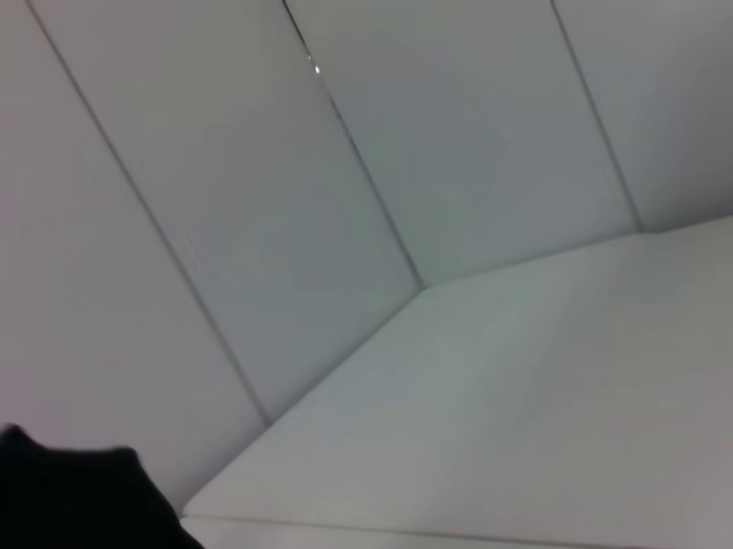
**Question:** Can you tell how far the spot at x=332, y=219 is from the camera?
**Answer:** roughly 1.109 m

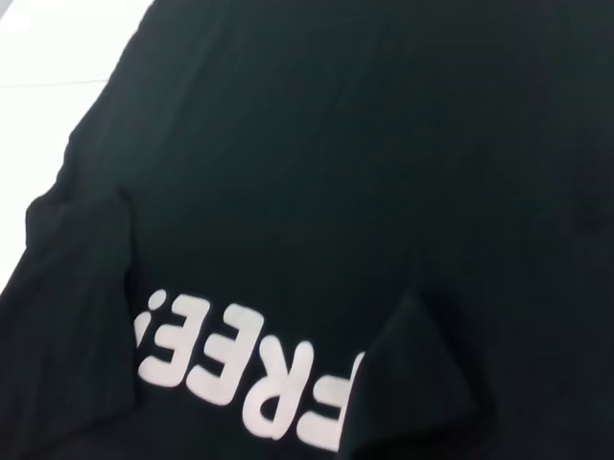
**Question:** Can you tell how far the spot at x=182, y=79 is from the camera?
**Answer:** roughly 0.478 m

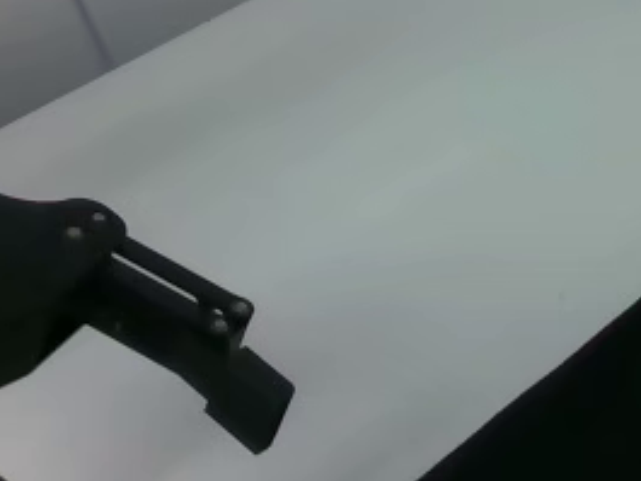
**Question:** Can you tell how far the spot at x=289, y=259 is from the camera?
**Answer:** roughly 0.570 m

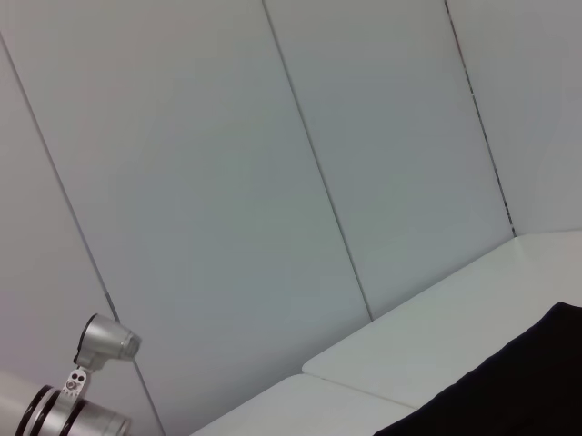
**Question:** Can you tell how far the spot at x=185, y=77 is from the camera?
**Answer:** roughly 0.833 m

